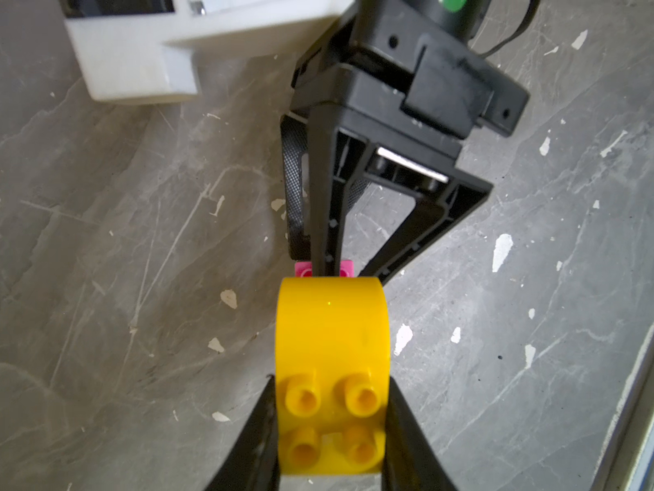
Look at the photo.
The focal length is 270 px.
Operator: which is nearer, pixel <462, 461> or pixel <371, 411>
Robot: Pixel <371, 411>
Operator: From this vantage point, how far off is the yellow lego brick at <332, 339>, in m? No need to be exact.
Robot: Around 0.07 metres
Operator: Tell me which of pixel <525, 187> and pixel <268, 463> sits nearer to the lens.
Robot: Pixel <268, 463>
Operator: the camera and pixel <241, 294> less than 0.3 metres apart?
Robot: Yes
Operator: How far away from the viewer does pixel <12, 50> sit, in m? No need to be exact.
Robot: Around 0.17 metres
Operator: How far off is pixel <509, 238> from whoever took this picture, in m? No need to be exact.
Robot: Around 0.19 metres
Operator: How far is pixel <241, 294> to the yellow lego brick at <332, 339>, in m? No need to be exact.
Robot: Around 0.12 metres
